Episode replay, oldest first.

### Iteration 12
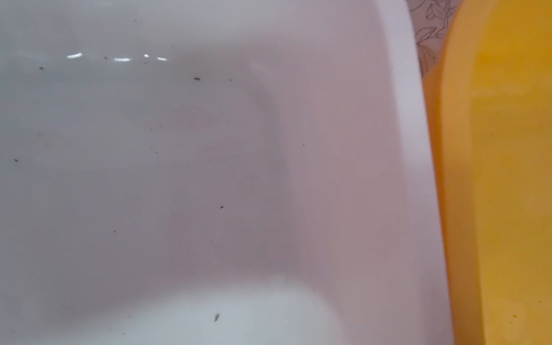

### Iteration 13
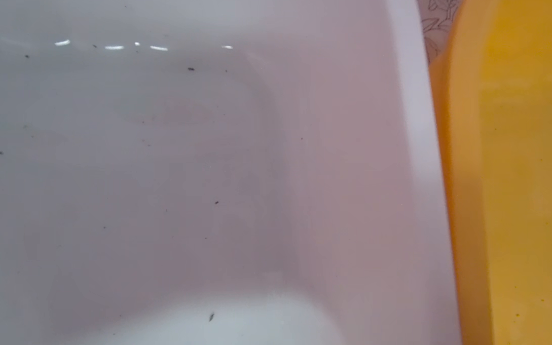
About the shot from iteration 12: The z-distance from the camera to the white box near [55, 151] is 13.8 centimetres.
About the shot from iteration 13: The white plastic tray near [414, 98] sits 7.4 centimetres from the camera.
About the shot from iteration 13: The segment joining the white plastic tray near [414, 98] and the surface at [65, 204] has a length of 12.2 centimetres.
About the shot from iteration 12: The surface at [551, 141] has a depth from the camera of 15.0 centimetres.
